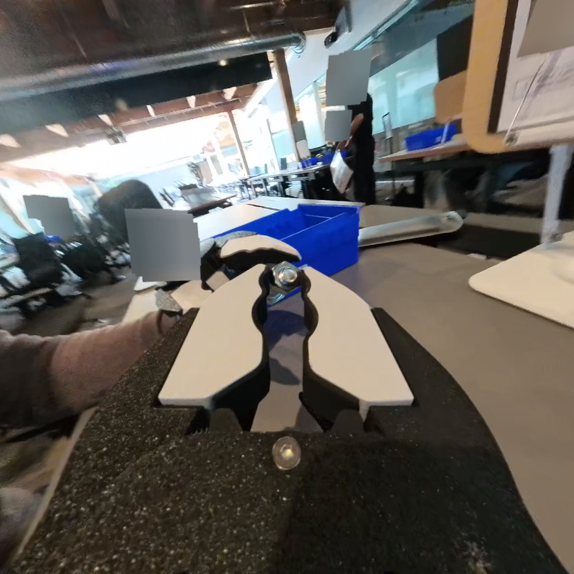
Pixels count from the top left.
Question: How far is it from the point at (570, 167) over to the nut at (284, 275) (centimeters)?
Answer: about 207 centimeters

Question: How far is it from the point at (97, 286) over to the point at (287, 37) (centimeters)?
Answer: about 514 centimeters

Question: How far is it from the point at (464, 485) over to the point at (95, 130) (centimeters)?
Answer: about 684 centimeters

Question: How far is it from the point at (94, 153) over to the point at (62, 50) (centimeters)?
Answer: about 203 centimeters

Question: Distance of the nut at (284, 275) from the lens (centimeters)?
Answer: about 14 centimeters

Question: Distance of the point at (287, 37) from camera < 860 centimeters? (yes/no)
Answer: yes

